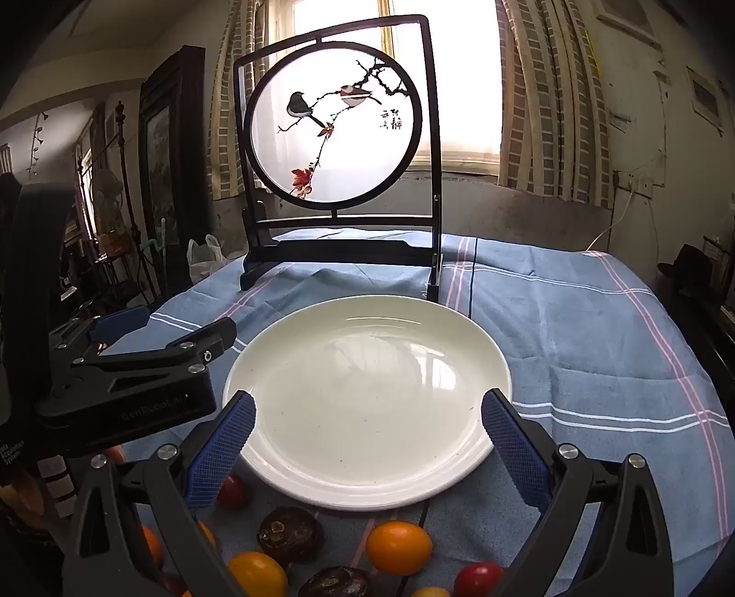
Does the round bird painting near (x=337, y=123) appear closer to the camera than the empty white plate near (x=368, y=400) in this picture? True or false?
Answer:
false
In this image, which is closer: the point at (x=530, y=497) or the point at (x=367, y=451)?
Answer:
Looks like the point at (x=530, y=497).
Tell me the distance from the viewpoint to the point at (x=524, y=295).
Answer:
I'd say 39.5 centimeters.
